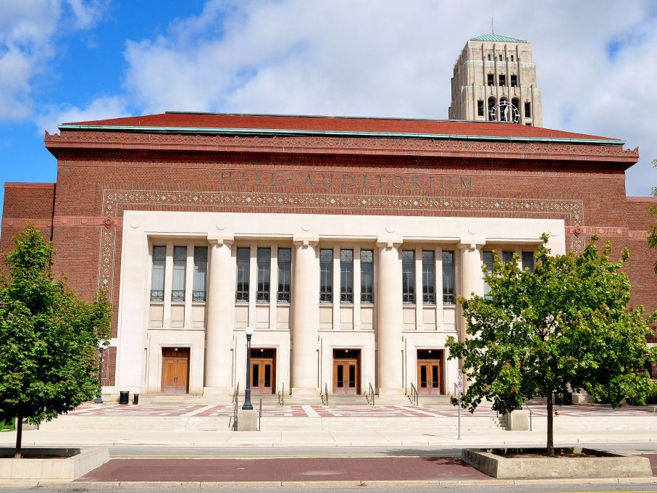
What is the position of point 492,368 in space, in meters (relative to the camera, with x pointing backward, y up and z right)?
(-17.53, -3.15, 4.25)

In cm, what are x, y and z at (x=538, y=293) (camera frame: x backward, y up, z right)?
(-1743, -120, 540)

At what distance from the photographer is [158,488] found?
14.3 meters

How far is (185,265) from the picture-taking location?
145ft

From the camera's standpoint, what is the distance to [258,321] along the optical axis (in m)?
43.5

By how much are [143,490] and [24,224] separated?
3298 cm

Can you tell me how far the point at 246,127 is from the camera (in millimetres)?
45986

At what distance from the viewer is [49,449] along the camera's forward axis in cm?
1663

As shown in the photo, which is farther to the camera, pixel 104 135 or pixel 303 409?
pixel 104 135

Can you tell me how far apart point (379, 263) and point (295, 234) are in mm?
5674

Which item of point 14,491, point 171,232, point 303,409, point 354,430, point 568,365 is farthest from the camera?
point 171,232

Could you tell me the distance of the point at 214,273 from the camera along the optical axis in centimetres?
4267

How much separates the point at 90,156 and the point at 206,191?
25.2 ft

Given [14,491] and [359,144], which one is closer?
[14,491]

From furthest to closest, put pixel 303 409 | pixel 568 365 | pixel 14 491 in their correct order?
pixel 303 409 > pixel 568 365 > pixel 14 491

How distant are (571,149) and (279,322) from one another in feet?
73.1

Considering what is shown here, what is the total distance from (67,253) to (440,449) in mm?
28928

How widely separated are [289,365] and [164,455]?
2395 cm

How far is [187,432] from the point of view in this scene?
27.4 meters

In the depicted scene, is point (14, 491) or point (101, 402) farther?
point (101, 402)

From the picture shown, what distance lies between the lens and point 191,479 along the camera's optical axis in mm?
15114

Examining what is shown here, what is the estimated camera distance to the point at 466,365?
17.5 metres

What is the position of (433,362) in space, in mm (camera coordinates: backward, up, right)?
(-44255, -7520, 6840)
